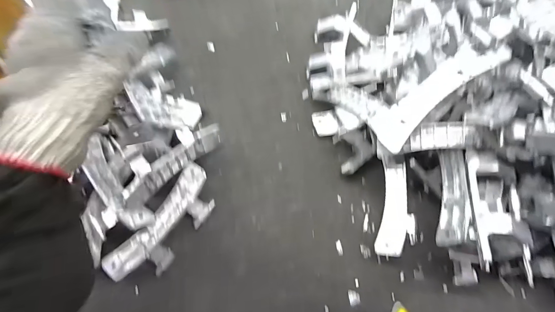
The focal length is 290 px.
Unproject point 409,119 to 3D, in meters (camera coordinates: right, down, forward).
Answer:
(0.145, -0.040, 0.314)

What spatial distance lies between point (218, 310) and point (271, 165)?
0.20 meters

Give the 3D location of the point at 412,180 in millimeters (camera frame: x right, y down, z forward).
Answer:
(188, 35, 398)

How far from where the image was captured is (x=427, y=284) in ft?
1.18

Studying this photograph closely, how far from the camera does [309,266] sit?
1.197 ft

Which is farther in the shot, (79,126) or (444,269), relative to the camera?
(444,269)

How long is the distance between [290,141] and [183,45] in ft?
0.81

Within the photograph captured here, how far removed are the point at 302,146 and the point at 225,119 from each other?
0.12 m

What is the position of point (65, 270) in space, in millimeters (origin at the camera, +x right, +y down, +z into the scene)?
(-175, 95, 236)

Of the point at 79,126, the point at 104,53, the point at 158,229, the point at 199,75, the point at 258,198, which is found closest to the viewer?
the point at 79,126

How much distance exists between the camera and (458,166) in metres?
0.32

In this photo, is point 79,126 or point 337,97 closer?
point 79,126

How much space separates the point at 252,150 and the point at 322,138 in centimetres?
10.6

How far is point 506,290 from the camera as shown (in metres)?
0.36

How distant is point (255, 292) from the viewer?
1.167 ft

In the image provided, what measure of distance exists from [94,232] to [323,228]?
0.29m

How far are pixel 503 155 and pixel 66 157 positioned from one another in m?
0.39

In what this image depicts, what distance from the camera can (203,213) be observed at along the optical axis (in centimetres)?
38.0

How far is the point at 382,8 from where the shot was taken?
1.696ft

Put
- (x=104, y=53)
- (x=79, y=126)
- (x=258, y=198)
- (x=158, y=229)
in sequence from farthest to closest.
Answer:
(x=258, y=198) > (x=158, y=229) > (x=104, y=53) > (x=79, y=126)

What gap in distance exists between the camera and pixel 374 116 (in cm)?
34.5

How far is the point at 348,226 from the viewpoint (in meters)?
0.38

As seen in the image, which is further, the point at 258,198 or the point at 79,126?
the point at 258,198
